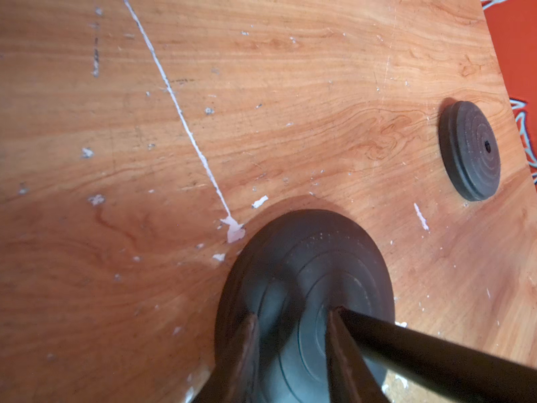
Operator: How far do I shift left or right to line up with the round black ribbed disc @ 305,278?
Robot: right by 0.8 centimeters
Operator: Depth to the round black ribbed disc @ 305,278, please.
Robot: ~11.0 centimeters
